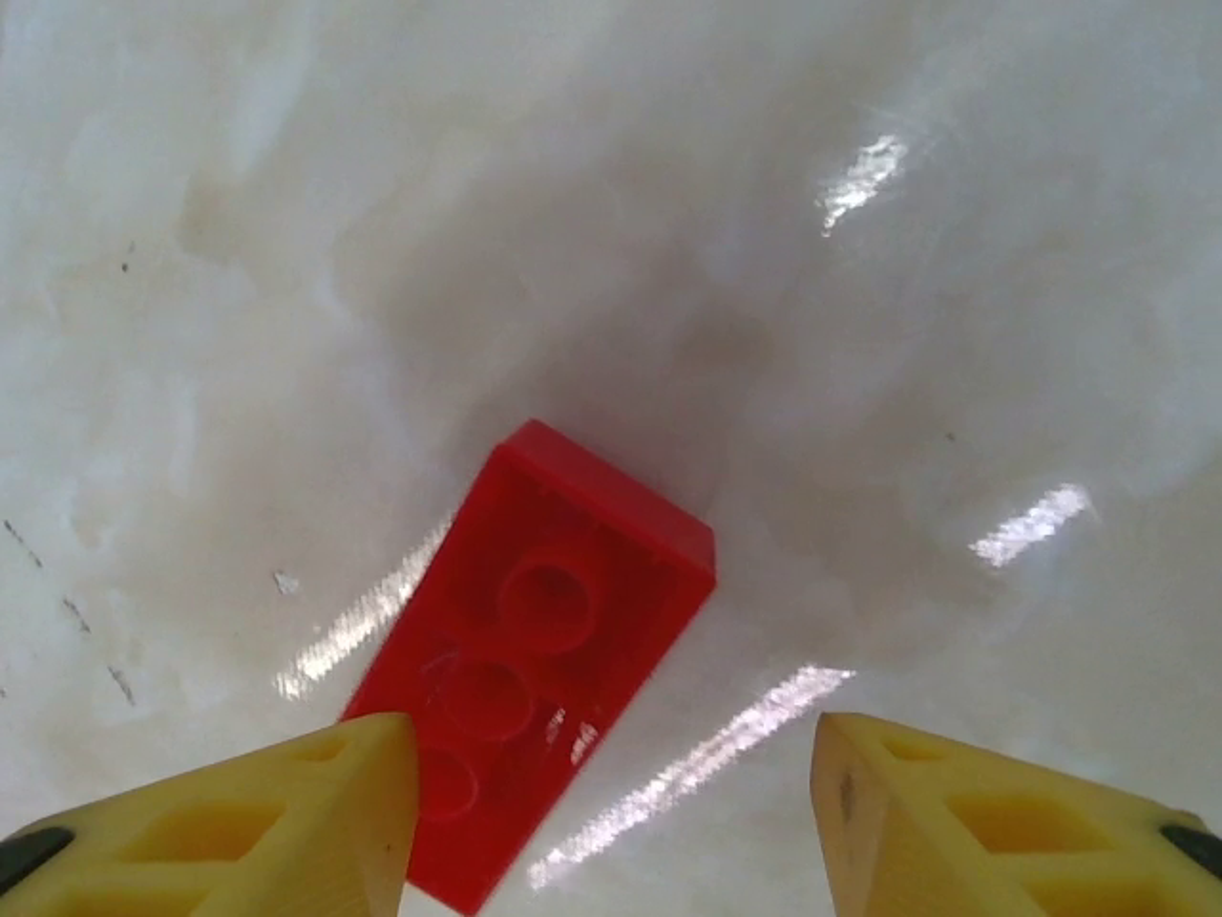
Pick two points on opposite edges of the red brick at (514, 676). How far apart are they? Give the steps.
Actual span ≈ 3.2 cm
Edge pixels: (405, 606), (606, 735)
Apparent span = √((606 - 405)² + (735 - 606)²) = 239 px
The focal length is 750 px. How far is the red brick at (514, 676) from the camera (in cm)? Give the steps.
Depth = focal length · actual span / apparent span = 750 · 3.2 / 239 = 10.0 cm
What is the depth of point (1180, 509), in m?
0.104
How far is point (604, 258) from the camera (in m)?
0.106
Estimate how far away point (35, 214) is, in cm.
11.5
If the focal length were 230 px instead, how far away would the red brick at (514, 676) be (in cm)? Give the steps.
Depth = focal length · actual span / apparent span = 230 · 3.2 / 239 = 3.1 cm
